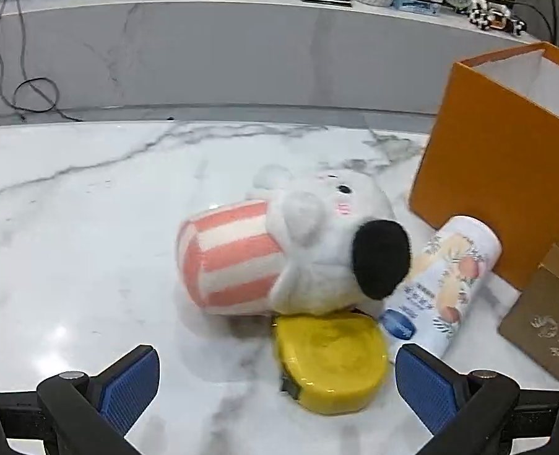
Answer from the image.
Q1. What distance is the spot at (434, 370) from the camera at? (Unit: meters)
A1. 0.110 meters

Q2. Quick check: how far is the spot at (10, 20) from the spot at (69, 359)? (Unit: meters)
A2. 1.125 meters

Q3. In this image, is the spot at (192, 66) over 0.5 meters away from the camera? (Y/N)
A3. Y

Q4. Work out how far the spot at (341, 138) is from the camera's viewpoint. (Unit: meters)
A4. 0.398 meters

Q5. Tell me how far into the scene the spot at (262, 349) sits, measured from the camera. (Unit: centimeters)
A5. 23.1 centimeters

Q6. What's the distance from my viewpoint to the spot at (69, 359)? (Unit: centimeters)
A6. 21.3 centimeters

